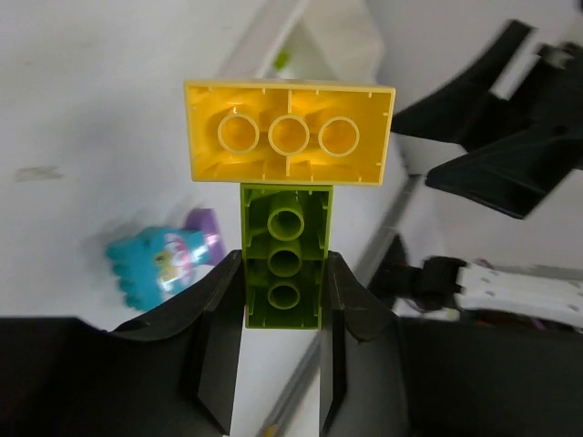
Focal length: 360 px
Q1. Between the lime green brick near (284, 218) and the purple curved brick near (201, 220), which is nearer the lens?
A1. Closer: the lime green brick

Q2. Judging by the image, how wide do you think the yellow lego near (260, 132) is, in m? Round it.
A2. Looks like 0.03 m.

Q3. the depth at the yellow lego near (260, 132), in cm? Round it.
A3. I'd estimate 12 cm.

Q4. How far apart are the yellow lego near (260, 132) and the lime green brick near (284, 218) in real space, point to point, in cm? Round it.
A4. Roughly 4 cm.

